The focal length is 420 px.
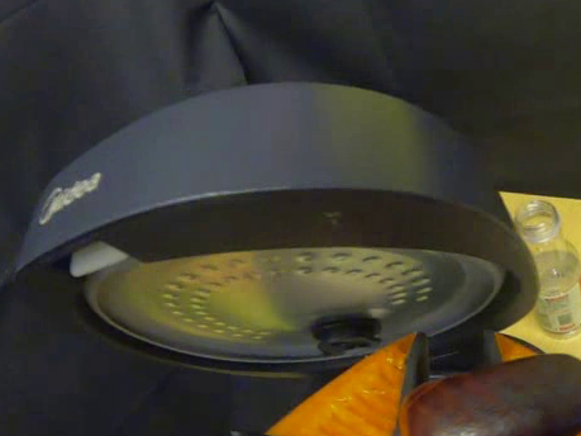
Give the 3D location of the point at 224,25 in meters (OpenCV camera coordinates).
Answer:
(-0.151, -0.377, 0.666)

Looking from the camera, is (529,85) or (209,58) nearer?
(529,85)

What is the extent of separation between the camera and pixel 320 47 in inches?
23.02

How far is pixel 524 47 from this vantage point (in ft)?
1.271

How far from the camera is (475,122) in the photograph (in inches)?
20.39

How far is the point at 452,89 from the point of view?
0.502 meters

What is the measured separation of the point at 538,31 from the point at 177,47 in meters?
0.637

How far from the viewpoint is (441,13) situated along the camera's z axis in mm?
427

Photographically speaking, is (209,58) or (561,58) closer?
(561,58)

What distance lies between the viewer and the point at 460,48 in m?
0.449

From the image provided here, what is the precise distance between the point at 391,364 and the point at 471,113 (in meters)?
0.502

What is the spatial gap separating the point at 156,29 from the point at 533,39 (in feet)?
2.224

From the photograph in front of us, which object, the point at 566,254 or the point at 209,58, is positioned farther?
the point at 209,58

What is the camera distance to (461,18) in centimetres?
41.5

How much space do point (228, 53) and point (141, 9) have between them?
24.2 centimetres

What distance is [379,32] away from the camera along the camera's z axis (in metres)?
0.505

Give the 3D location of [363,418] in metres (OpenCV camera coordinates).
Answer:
(0.013, 0.058, 0.092)

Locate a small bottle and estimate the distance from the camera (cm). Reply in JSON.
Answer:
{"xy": [557, 285], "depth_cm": 28.4}
